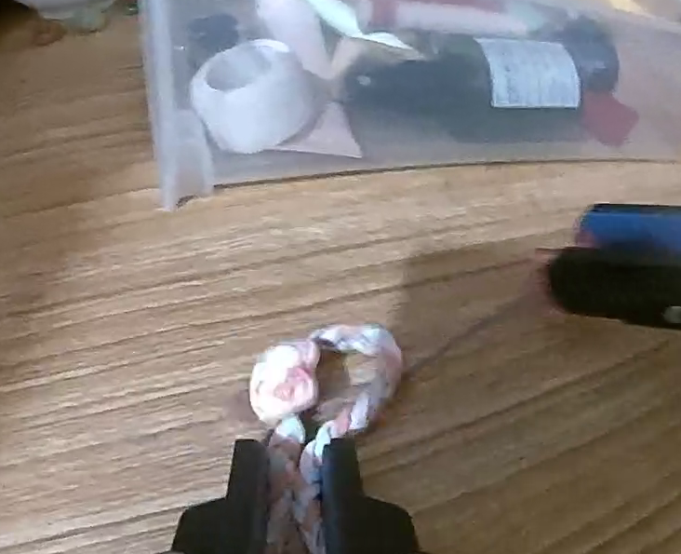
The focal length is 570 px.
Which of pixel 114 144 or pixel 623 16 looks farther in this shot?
pixel 114 144

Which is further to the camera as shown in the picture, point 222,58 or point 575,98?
point 575,98

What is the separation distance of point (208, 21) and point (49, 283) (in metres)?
0.09

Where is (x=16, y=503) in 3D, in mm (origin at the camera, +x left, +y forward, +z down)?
(76, 112, 53)

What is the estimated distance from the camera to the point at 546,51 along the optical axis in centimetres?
18.1

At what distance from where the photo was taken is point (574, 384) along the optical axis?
0.16 meters

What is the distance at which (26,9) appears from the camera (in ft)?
0.92

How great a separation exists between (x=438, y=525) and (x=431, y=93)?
135 mm

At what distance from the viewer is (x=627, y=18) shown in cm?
17.4

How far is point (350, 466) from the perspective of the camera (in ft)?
0.35

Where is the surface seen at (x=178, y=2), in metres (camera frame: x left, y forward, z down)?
(0.040, 0.130, -0.071)

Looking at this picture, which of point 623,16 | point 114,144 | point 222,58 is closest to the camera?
point 222,58

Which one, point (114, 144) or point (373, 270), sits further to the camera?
point (114, 144)

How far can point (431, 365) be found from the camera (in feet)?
0.51

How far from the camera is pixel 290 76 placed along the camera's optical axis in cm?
16.3

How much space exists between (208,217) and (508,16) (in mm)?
118

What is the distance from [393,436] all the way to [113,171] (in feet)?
0.44

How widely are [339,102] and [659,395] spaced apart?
137 millimetres

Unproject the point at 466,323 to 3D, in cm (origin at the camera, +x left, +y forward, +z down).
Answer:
(-3.8, 16.7, 1.3)

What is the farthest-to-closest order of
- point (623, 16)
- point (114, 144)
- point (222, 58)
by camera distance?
1. point (114, 144)
2. point (623, 16)
3. point (222, 58)

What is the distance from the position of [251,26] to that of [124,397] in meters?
0.10

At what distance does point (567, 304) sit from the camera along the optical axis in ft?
0.48

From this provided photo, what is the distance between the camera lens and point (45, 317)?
14.8cm
